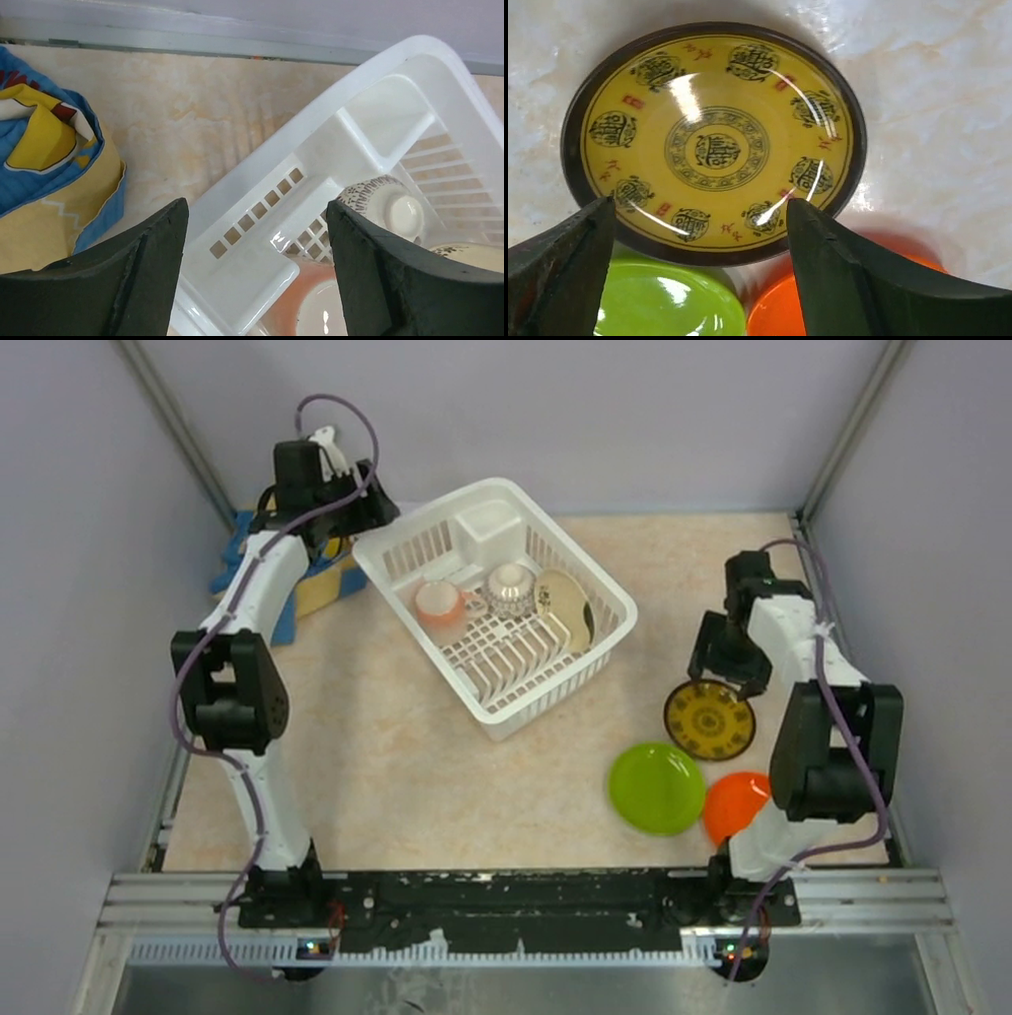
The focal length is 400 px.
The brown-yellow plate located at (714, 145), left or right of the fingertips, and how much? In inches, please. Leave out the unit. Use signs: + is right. 0.2
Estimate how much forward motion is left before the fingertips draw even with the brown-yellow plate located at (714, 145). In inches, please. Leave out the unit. 2.2
